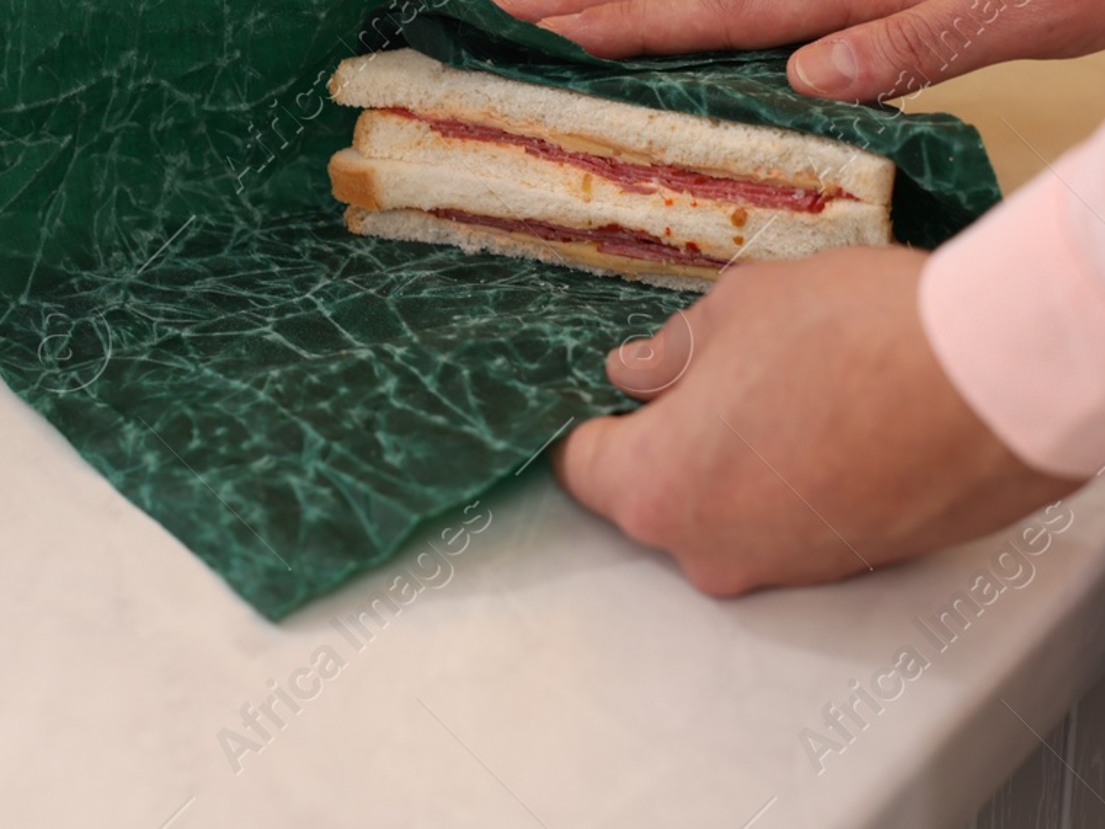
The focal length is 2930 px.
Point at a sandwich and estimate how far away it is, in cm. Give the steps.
Pixel: (592, 173)
Edges: (340, 150), (889, 215)
Size in pixels = √((889 - 340)² + (215 - 150)²) = 553 px
Real size ≈ 13.0 cm
Depth = focal length × real size / size in pixels = 2930 × 13.0 / 553 = 68.9 cm
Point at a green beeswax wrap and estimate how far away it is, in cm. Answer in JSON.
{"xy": [252, 266], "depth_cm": 70.5}
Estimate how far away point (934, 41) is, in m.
0.69
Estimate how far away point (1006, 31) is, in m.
0.70
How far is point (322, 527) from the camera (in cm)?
61.4
